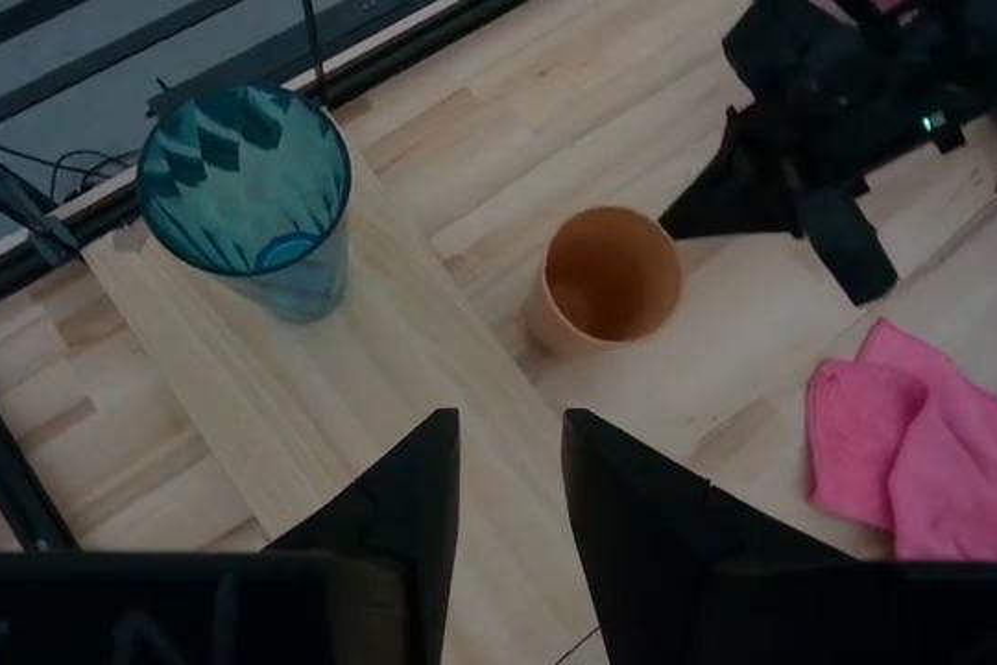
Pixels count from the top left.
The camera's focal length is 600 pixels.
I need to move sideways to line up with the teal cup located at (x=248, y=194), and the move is 0.130 m to the left.
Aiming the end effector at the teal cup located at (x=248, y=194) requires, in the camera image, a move up.
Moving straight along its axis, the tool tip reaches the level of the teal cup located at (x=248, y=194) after 0.248 m.
